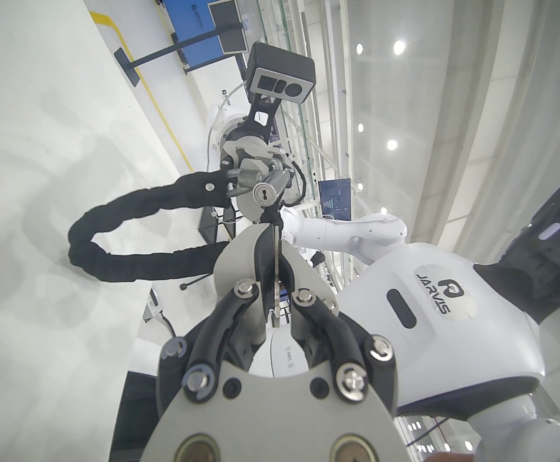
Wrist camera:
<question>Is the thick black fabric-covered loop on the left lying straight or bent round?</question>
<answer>bent round</answer>
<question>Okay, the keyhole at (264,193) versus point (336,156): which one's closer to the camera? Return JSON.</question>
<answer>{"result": "keyhole at (264,193)"}</answer>
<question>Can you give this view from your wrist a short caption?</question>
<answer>Robot gripper facing a keyhole</answer>
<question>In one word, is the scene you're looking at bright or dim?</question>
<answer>bright</answer>
